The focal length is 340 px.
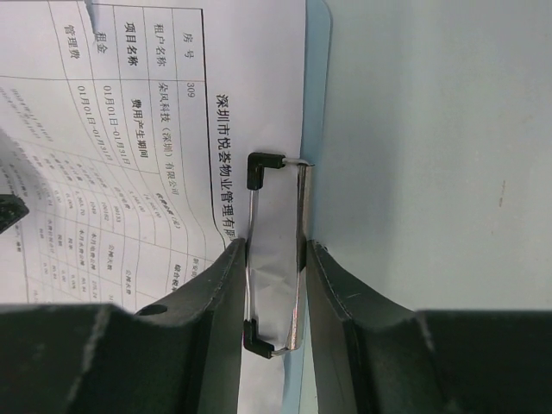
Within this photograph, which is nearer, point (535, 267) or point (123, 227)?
point (535, 267)

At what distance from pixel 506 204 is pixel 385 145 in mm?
49

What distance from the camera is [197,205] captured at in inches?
6.42

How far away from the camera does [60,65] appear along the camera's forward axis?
0.15m

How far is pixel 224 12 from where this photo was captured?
13.2 centimetres

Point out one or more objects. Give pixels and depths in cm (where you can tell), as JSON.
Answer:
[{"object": "wire clip", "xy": [263, 163]}, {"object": "folder", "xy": [318, 52], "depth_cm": 13.1}]

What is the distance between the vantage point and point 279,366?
0.593 ft

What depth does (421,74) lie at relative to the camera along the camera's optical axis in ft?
0.40

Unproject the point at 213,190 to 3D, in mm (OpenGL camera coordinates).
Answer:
(-30, 6, -158)

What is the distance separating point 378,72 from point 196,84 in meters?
0.07

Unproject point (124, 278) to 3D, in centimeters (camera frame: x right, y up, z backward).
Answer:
(-8.9, -4.3, -19.6)

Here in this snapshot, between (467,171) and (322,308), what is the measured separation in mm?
83

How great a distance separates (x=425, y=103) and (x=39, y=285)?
25.8 centimetres

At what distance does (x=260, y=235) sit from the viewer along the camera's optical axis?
159 mm

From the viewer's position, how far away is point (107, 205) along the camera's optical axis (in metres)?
0.19

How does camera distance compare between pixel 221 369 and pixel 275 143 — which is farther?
pixel 275 143

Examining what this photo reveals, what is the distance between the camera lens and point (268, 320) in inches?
6.72

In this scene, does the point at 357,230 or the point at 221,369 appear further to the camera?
the point at 357,230
